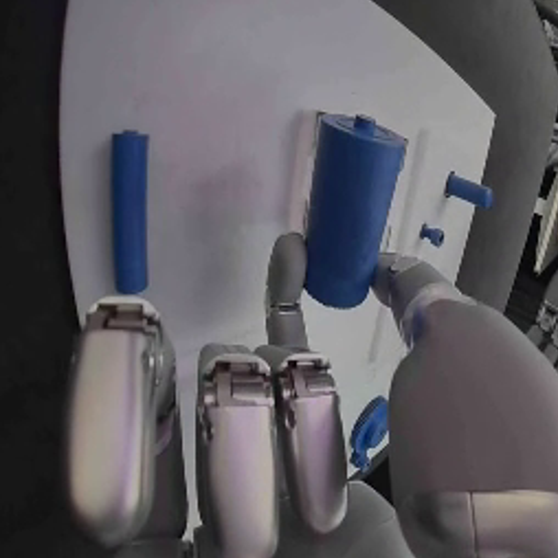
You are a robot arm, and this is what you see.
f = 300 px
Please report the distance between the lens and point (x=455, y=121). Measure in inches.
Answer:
about 9.0 in
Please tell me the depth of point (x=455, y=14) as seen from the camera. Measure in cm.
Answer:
about 19.1 cm
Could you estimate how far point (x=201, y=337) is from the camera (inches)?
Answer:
about 6.3 in
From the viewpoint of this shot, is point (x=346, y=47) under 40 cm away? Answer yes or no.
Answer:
yes
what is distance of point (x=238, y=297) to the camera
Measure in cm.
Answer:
about 16.6 cm
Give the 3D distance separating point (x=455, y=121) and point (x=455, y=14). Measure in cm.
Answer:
about 8.1 cm
